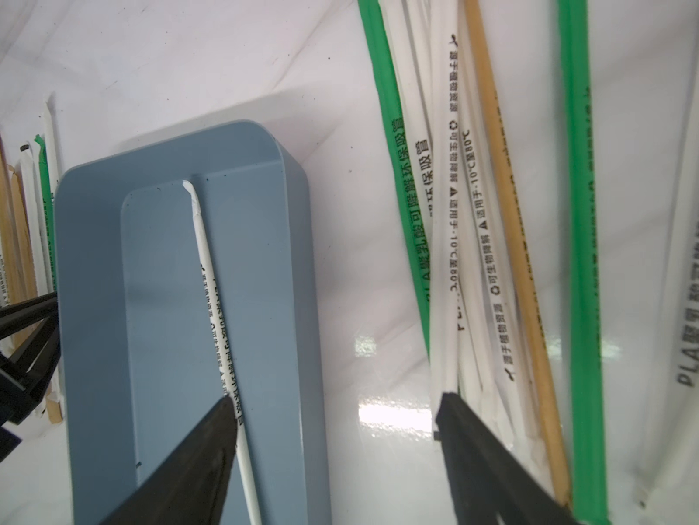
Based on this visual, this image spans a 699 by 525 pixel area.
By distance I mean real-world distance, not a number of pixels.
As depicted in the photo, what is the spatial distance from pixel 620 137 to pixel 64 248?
32.2 cm

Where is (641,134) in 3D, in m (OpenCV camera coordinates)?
(0.122, -0.050, 0.127)

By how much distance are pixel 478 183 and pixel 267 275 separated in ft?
0.424

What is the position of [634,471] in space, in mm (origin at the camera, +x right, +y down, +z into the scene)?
(121, 83, 132)

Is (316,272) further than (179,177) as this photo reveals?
No

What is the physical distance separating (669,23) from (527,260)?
0.103 metres

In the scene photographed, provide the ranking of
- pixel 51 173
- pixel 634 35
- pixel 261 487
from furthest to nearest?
pixel 51 173 > pixel 261 487 > pixel 634 35

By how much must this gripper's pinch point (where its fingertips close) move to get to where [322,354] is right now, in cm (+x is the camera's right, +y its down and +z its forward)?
(-1.3, 0.2, 8.0)

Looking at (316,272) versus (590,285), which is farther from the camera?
(316,272)

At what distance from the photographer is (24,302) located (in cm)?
21.4

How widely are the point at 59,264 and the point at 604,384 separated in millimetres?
319

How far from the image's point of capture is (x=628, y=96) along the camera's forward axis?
0.128m

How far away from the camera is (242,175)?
0.620 ft

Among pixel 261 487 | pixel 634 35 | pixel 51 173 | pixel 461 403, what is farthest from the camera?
pixel 51 173

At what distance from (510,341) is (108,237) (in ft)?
0.915

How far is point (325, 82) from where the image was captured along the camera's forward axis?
0.172 metres

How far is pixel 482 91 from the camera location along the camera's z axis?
14.2cm

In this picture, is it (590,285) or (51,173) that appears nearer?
(590,285)

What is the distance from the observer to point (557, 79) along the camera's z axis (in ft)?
0.445

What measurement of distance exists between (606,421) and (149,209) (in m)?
0.298

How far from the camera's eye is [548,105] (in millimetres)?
137

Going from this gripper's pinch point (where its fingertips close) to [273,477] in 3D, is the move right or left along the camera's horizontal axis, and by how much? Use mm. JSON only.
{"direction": "left", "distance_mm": 46}

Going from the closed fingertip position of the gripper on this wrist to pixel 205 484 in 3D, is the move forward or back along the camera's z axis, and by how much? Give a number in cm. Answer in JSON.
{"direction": "back", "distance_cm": 1.9}

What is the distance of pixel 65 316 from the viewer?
0.194 m

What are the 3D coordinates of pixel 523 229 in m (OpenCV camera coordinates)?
(0.081, -0.014, 0.140)

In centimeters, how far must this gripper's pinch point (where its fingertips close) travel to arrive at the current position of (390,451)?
8.9

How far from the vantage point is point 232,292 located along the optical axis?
0.636 ft
